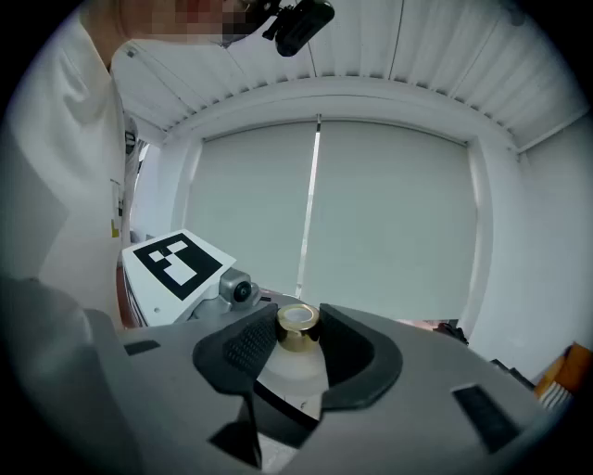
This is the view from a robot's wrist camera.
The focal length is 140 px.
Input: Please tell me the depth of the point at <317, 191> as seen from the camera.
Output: 50 in.
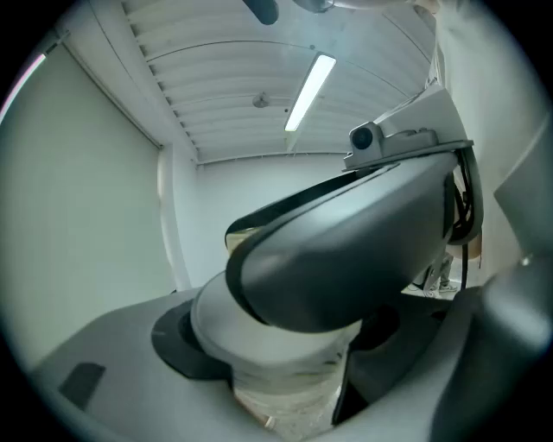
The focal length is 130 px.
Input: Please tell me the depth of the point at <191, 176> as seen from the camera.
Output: 83 in.
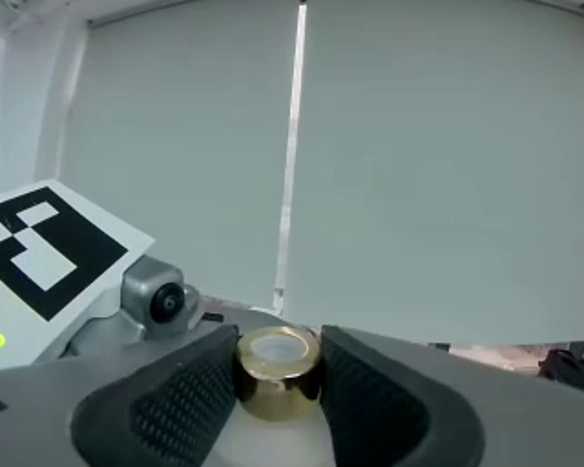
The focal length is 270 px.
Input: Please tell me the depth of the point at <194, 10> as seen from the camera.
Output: 53 in.
